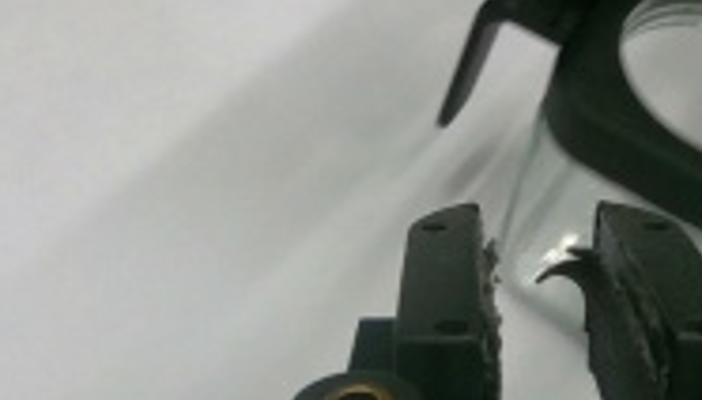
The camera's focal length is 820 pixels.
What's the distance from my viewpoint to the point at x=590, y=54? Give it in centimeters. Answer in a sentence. The point at x=590, y=54 lies at roughly 17.5 cm from the camera.
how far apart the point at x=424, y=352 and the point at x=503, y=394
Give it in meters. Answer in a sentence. The Euclidean distance from the point at x=424, y=352 to the point at x=503, y=394 measures 0.143 m.
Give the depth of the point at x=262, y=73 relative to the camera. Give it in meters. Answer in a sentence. The distance from the camera to the point at x=262, y=73 is 0.279 m.
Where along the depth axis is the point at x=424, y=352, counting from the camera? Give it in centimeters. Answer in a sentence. The distance from the camera to the point at x=424, y=352 is 8.0 cm.
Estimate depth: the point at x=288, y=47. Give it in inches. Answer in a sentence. The point at x=288, y=47 sits 11.3 in from the camera.
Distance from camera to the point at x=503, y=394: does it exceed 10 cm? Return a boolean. True
